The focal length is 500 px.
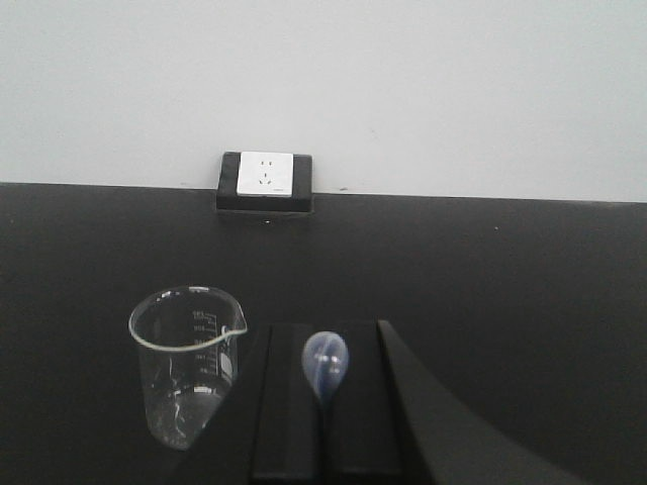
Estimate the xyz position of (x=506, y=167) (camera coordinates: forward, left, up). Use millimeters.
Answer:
(836, -309, 103)

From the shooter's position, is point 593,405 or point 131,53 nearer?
point 593,405

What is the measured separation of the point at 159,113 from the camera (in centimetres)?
80.1

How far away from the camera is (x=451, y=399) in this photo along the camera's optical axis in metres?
0.087

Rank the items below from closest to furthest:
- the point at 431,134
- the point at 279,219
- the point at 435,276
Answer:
the point at 435,276
the point at 279,219
the point at 431,134

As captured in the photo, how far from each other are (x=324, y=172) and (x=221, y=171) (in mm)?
170

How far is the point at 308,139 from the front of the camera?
0.820 m

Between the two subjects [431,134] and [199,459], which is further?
[431,134]

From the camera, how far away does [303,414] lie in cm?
8.6

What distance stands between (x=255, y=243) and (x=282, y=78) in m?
0.274

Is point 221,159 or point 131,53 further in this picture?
point 221,159

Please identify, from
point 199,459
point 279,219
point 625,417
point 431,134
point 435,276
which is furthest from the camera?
point 431,134

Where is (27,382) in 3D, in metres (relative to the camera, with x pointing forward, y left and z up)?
(0.430, 0.251, -0.131)

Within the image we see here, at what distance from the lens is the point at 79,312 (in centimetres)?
52.4

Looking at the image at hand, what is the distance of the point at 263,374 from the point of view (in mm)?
98

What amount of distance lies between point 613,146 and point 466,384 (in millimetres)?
578

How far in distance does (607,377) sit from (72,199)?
753 mm

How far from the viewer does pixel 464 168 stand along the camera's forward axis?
0.838 meters

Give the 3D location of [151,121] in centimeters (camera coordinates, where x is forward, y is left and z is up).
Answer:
(80.7, 27.5, 17.3)

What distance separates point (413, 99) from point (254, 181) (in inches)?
11.16

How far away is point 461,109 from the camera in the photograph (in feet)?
2.609

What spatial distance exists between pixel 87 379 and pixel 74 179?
0.513 metres

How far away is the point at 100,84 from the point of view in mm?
780
